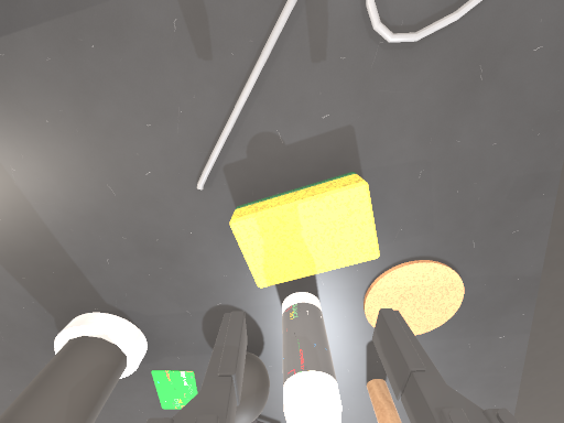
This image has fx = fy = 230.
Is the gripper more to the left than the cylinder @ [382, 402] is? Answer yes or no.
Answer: yes
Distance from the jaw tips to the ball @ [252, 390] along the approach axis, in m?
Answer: Roughly 0.054 m ahead of the tips.
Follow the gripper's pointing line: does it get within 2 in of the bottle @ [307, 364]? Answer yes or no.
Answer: no
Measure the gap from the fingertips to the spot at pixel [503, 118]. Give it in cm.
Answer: The gap is 21.3 cm.
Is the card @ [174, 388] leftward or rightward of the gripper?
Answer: Left, I think.
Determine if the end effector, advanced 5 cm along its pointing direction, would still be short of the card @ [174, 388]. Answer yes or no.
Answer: yes
